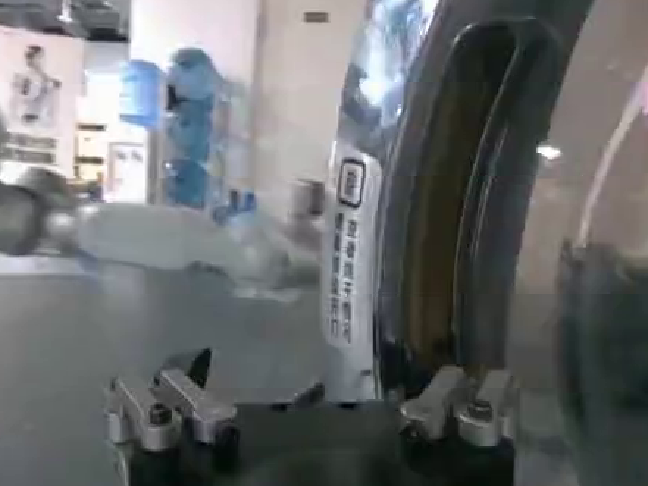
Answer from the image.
Q1. Need depth of the spot at (x=194, y=93) from the camera. Round it. Reply in plain English.
A1. It's 3.0 meters away.

Q2. Could you work out the distance between the spot at (x=212, y=124) and the spot at (x=194, y=93)? Round it. Reply in plain English.
A2. My estimate is 0.2 meters.

Q3. Depth reading at the spot at (x=212, y=124)? Round it. Reply in plain English.
A3. The spot at (x=212, y=124) sits about 3.1 meters away.

Q4. What's the 3D distance the spot at (x=225, y=62) to the spot at (x=281, y=188)? Round it. Reply in plain English.
A4. About 1.0 meters.

Q5. What distance is the spot at (x=322, y=82) from the camera at? Round it. Reply in plain English.
A5. 3.4 meters or so.

